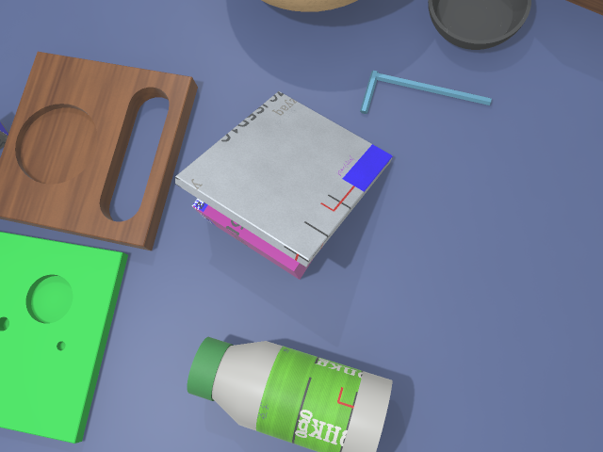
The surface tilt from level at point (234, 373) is 26°.
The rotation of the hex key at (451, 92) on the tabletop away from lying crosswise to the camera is 17°.
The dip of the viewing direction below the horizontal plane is 76°.
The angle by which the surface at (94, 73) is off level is 0°.
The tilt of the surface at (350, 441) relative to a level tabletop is 28°.
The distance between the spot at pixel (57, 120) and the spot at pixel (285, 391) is 9 inches.
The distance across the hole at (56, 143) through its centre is 2 inches.
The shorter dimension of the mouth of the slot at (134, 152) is 1 inch.
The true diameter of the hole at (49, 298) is 1 inch.
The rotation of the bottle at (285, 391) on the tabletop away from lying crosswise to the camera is 17°.
